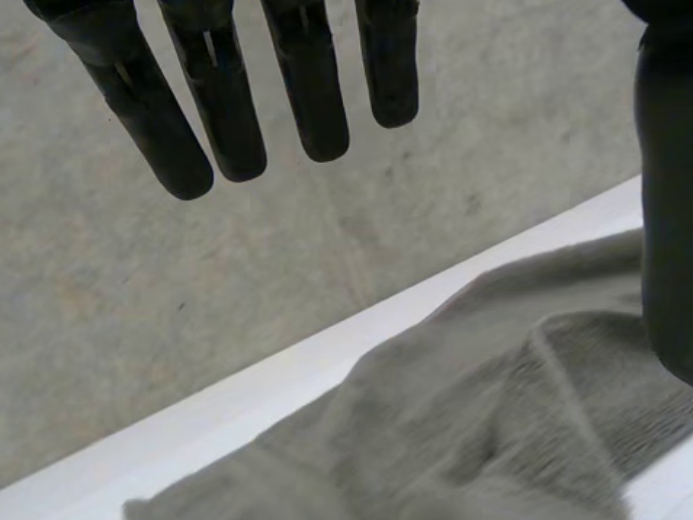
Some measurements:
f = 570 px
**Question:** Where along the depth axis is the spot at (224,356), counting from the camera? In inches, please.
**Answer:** 27.2 inches

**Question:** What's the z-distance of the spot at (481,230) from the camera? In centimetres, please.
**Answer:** 81.7 centimetres

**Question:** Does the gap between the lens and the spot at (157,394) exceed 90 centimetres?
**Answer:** no

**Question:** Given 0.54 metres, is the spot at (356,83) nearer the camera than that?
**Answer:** no

